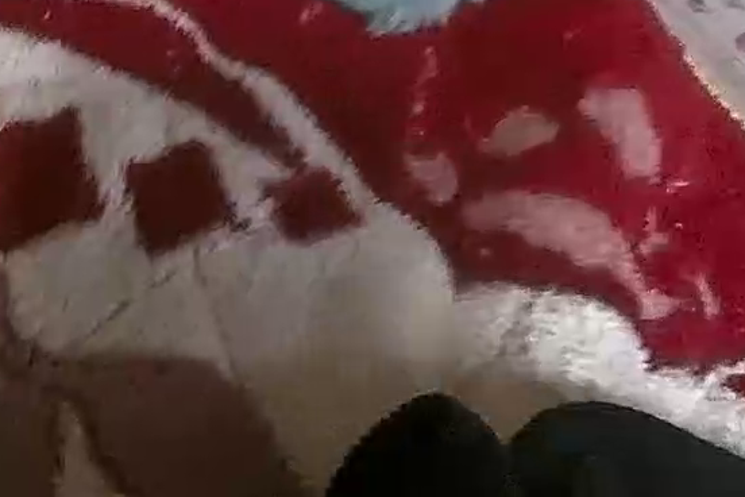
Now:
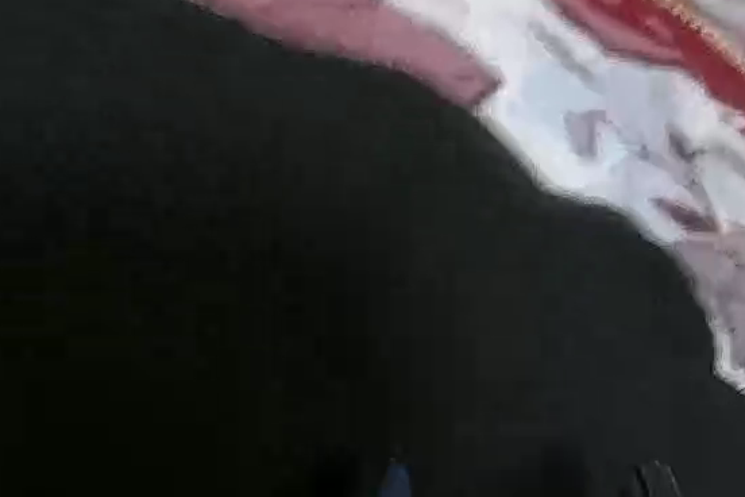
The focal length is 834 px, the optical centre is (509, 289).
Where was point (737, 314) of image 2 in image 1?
out of view
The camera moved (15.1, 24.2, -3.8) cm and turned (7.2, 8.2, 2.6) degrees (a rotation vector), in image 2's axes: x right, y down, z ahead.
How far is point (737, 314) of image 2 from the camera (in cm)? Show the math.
Same point in image 1: out of view, so can't triangulate
Estimated depth ≈ 27.4 cm
